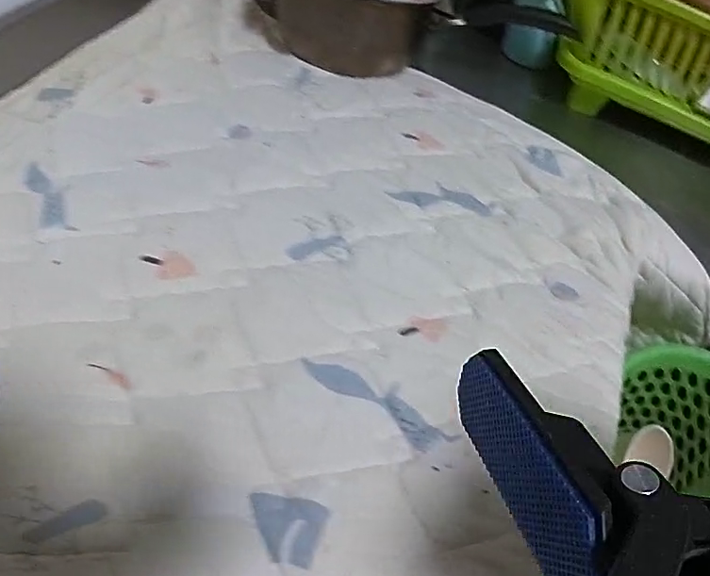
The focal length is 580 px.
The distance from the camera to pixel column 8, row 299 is 329 millimetres.
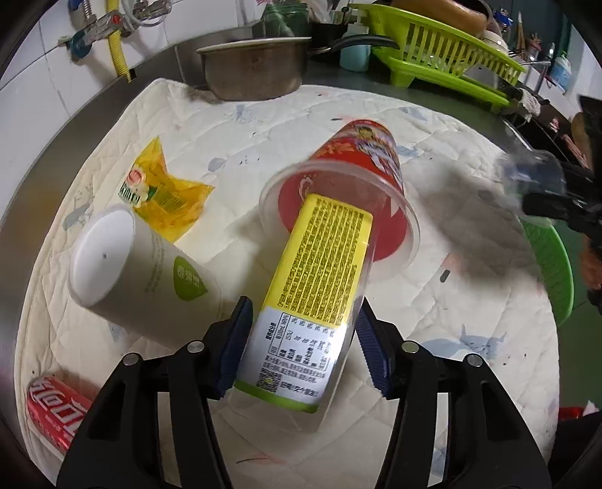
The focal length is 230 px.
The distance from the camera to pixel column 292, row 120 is 264 millimetres.
